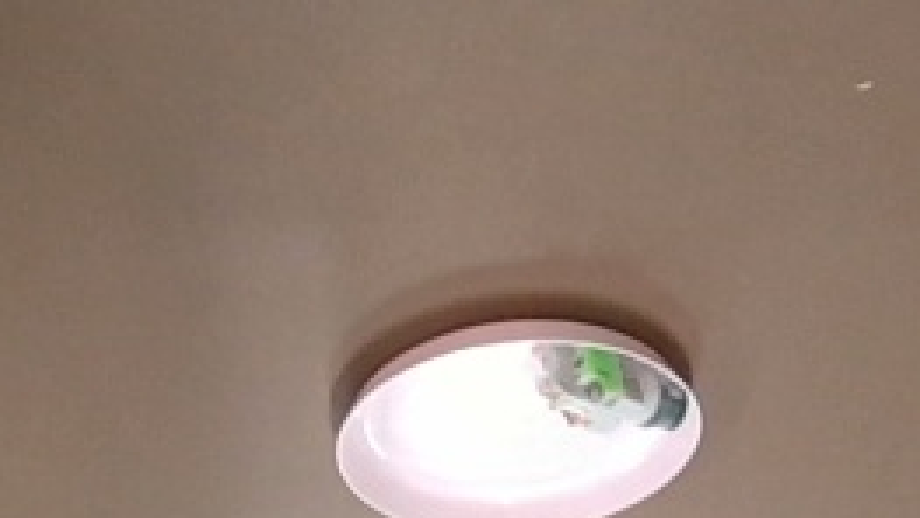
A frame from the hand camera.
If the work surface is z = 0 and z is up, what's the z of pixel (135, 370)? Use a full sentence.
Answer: Pixel (135, 370) is 0 mm above the work surface.
